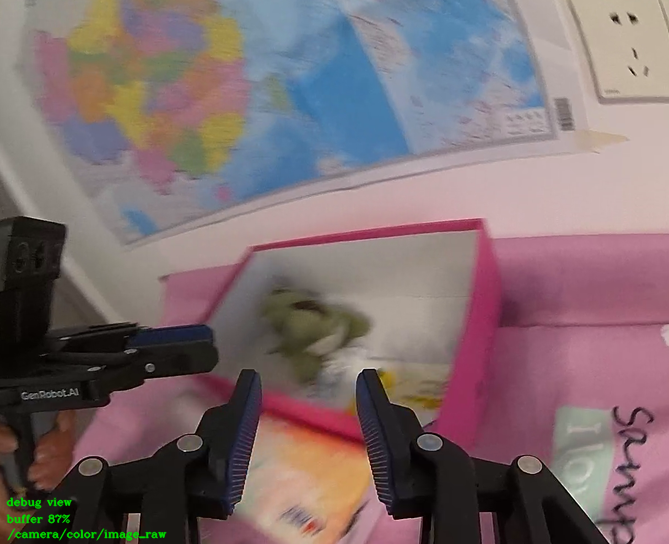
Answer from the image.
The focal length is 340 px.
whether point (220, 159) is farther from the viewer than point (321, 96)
Yes

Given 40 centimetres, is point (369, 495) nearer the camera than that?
Yes

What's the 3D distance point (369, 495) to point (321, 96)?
33 centimetres

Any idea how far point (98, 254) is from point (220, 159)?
84 centimetres

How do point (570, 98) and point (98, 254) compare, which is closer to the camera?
Point (570, 98)

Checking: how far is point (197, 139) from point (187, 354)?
34 centimetres

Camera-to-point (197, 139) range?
40 centimetres

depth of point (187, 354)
17 centimetres

